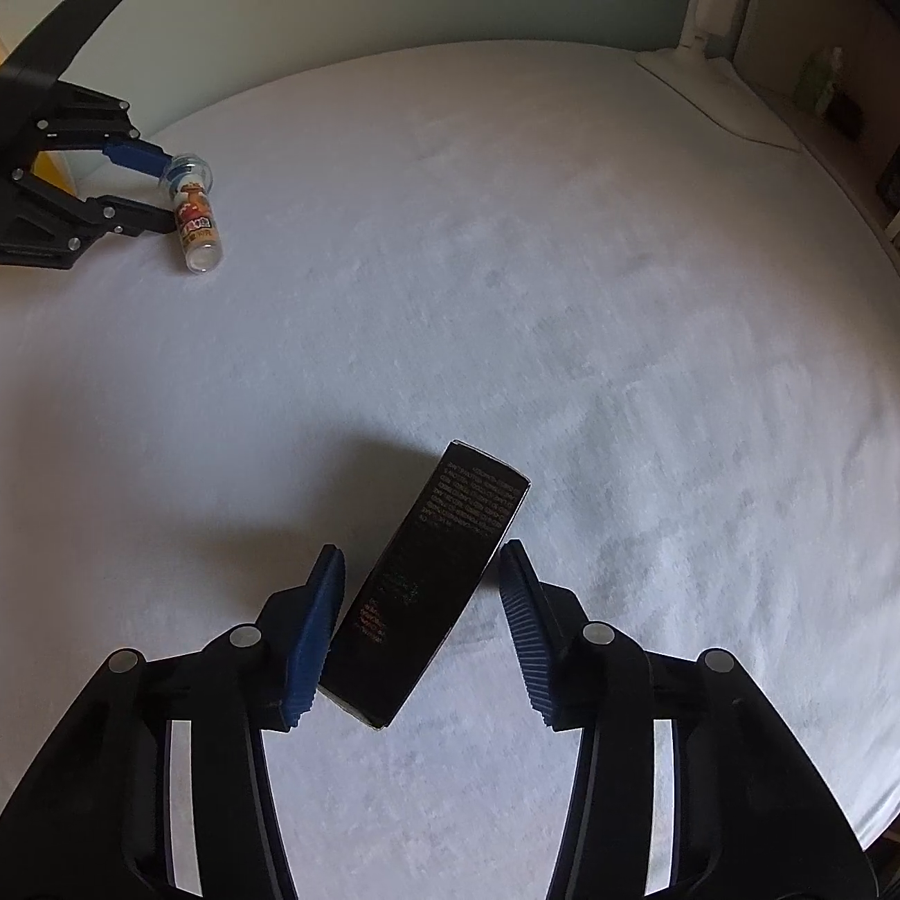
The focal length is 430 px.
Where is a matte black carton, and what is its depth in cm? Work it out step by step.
Pixel: (428, 588)
Edge pixels: (379, 559), (462, 610)
Span in the image = sqrt((462 - 379)^2 + (610 - 559)^2) = 97 px
True span ≈ 2.5 cm
Distance from the camera = focal length * true span / span in the image = 430 * 2.5 / 97 = 11.1 cm
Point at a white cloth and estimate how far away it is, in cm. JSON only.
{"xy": [624, 311], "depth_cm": 14.1}
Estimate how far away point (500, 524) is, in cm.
10.5
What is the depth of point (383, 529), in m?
0.129
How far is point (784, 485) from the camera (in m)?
0.115
